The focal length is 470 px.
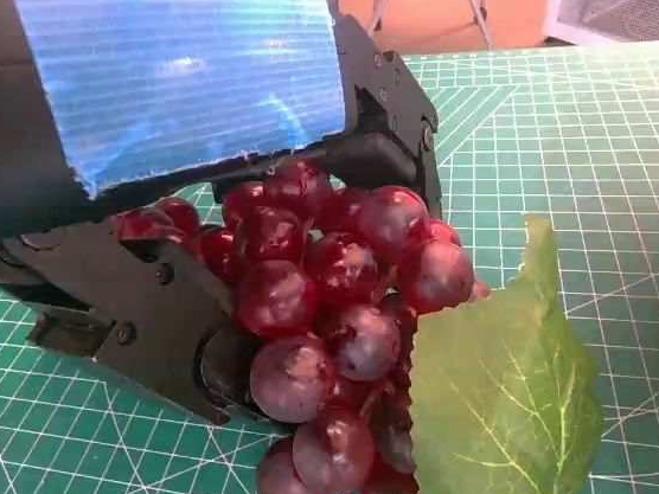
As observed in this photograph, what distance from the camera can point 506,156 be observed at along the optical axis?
8.17 inches

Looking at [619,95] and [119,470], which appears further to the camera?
[619,95]

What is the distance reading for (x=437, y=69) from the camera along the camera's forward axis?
27.7 cm

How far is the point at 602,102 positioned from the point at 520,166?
0.217ft

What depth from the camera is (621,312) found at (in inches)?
5.69

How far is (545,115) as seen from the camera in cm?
22.4

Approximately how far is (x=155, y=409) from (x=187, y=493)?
0.033 metres

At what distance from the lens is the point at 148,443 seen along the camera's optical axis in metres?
0.149

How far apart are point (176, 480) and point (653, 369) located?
0.473 feet

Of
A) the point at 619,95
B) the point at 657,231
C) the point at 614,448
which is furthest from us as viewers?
the point at 619,95

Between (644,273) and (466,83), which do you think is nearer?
(644,273)

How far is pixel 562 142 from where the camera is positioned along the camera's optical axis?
0.681 ft

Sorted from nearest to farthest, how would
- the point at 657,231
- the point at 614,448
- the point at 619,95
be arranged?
1. the point at 614,448
2. the point at 657,231
3. the point at 619,95

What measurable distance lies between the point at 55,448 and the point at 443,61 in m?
0.274

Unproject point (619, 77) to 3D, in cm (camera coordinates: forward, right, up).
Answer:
(23.6, 15.1, 8.9)

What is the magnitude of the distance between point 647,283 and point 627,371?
0.117 feet

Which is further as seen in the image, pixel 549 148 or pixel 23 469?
pixel 549 148

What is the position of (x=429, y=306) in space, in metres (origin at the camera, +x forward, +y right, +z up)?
(0.106, 0.023, -0.014)

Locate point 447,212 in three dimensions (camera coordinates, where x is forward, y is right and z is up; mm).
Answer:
(191, 49, 14)

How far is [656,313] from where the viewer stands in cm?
14.2

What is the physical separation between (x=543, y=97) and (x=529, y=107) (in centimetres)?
1.2

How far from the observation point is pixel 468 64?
27.4 centimetres

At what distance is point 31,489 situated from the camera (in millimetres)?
146
